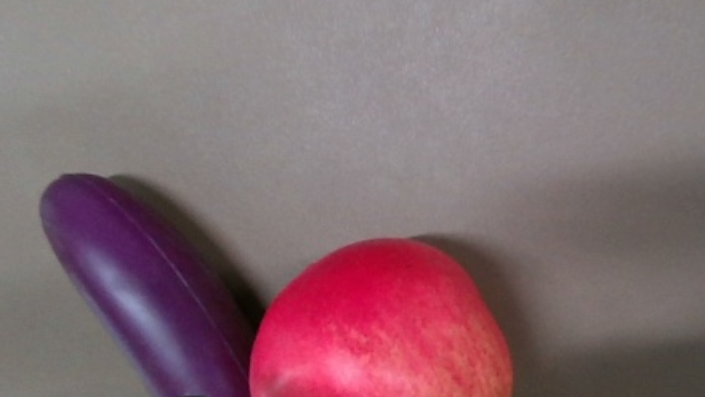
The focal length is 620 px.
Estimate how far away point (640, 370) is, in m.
0.207
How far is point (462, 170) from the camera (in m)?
0.216
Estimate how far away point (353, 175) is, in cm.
22.6
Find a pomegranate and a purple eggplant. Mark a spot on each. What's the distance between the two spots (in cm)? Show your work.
Pomegranate: pixel (380, 359), depth ≈ 15.5 cm
Purple eggplant: pixel (164, 303), depth ≈ 21.0 cm
Gap across the image ≈ 7.9 cm
Depth gap = 21.0 − 15.5 = 5.5 cm
Total distance = √(gap across the image² + depth gap²) = √(7.9² + 5.5²) = 9.6 cm
